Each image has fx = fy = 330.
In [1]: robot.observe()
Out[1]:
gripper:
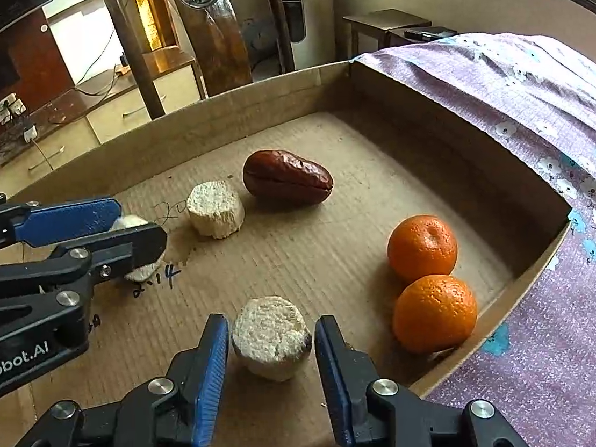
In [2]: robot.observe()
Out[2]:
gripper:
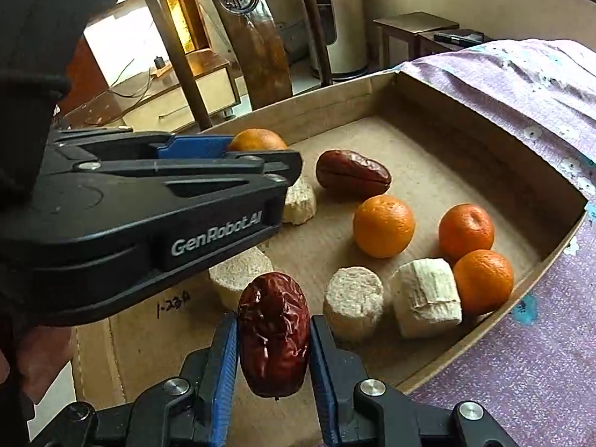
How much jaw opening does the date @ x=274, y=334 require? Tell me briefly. 2.4 cm
